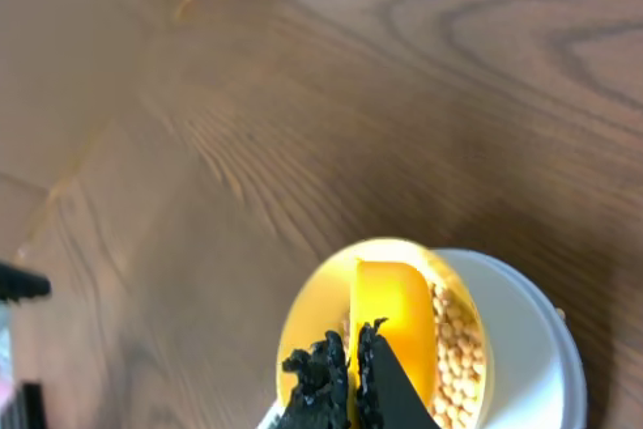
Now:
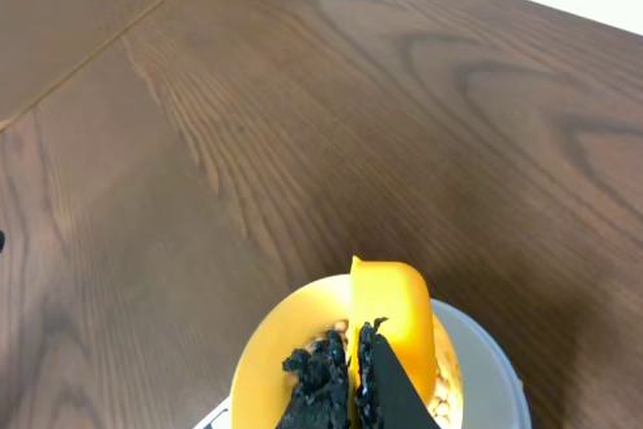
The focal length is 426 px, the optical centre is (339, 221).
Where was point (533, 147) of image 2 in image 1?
[530, 73]
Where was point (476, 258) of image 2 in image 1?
[494, 200]
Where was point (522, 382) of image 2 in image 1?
[562, 311]
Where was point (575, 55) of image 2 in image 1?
out of view
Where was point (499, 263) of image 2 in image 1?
[518, 199]
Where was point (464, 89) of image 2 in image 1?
[450, 37]
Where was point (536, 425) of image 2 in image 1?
[585, 350]
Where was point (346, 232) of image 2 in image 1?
[364, 206]
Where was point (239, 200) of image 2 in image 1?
[264, 204]
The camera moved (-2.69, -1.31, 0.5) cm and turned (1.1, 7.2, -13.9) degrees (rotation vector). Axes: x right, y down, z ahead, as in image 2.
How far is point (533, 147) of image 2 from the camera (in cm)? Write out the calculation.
Same point in image 1: (530, 73)
Lens distortion: small
With the camera's turn undone = (530, 73) rotated by (-1.1, -7.2, 13.9) degrees = (495, 130)
Disparity in x = 495 - 533 = -38 px
Pixels from centre = 495 - 339 = 156 px
Depth = (focal length * move right - pixels from centre * move ahead) / disparity = (426 * (-2.69) - 156 * 0.5) / (-38) = (-1145.94 - 78) / (-38) = -1223.94 / (-38) = 32.2 cm
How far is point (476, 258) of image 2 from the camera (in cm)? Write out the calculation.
Same point in image 1: (494, 200)
Lens distortion: small
With the camera's turn undone = (494, 200) rotated by (-1.1, -7.2, 13.9) degrees = (436, 239)
Disparity in x = 436 - 476 = -40 px
Pixels from centre = 436 - 339 = 97 px
Depth = (focal length * move right - pixels from centre * move ahead) / disparity = (426 * (-2.69) - 97 * 0.5) / (-40) = (-1145.94 - 48.5) / (-40) = -1194.44 / (-40) = 29.9 cm
